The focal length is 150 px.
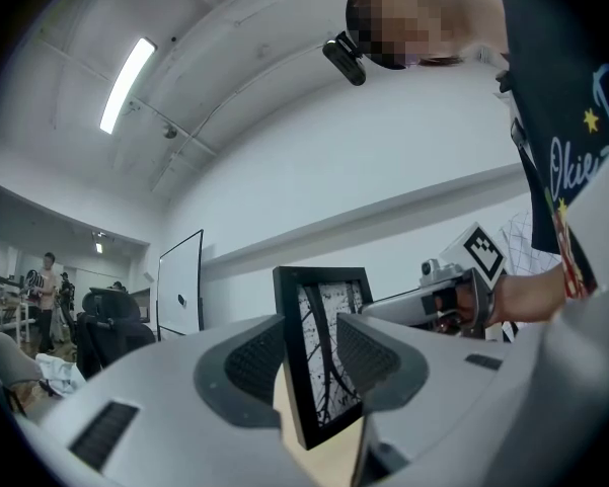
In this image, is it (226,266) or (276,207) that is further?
(226,266)

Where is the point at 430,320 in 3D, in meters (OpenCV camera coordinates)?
(0.122, 0.076, 0.114)

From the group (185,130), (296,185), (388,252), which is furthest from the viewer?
(185,130)

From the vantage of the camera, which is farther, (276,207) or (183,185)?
(183,185)

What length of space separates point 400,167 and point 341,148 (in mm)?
421

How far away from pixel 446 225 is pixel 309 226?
783 millimetres

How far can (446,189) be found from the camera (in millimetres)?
627

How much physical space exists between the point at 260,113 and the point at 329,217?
174.6cm

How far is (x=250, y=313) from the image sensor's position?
1126 mm

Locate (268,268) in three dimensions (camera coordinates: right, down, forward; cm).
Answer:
(-27.9, 19.4, 114.3)

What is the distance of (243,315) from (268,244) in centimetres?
63.8

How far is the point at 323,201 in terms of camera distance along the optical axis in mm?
880

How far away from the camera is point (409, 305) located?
0.12m

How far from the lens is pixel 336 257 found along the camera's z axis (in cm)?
91.5

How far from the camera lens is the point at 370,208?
77.7cm

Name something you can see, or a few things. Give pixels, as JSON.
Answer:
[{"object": "tan table", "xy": [318, 474]}]

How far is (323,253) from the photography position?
0.96 m

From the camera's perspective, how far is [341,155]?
908mm
